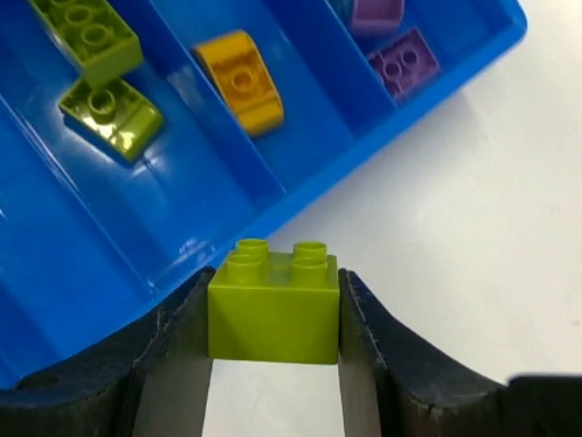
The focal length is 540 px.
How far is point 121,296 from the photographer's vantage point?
301 mm

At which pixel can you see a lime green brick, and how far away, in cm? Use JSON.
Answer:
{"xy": [273, 300], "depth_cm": 12.7}

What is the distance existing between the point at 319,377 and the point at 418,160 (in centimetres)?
16.0

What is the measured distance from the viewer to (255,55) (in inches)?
12.33

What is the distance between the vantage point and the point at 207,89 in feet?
0.911

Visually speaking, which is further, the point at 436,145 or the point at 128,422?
the point at 436,145

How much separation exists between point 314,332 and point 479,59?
22.3 centimetres

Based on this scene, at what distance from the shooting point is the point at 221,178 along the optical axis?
32.3cm

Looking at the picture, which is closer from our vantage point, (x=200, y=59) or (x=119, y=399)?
(x=119, y=399)

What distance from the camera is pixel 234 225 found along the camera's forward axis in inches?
12.63

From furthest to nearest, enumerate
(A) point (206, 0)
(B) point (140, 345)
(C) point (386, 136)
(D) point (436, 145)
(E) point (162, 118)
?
(D) point (436, 145), (A) point (206, 0), (E) point (162, 118), (C) point (386, 136), (B) point (140, 345)

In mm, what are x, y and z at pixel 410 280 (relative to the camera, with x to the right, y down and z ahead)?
(81, 42, 364)

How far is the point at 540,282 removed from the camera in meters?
0.399

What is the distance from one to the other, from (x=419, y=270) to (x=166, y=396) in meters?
0.295

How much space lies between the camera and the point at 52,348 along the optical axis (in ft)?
0.949

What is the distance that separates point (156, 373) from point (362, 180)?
11.21 inches

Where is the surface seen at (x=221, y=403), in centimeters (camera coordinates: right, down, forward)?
(-4.1, 11.0, 32.0)

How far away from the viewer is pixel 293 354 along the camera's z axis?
5.12 inches
